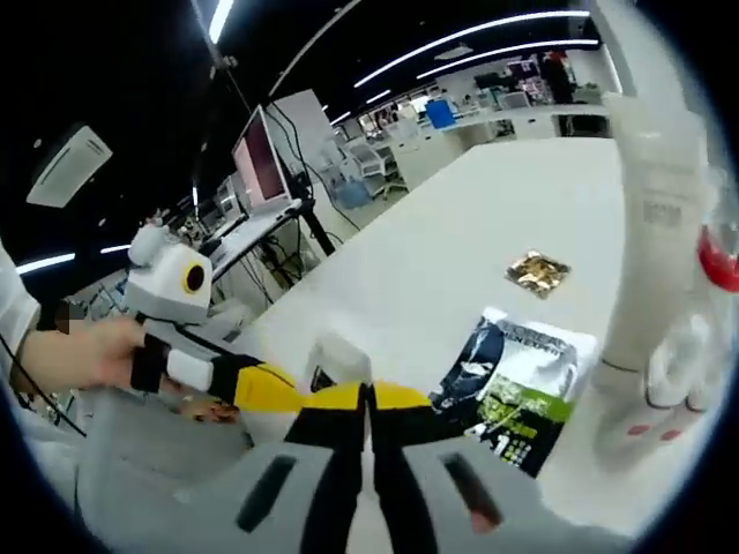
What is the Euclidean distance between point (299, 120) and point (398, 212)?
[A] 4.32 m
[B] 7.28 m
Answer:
[A]
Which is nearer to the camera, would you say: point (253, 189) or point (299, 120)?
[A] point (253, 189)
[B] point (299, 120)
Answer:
[A]
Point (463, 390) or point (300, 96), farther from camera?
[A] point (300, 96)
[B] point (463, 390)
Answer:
[A]
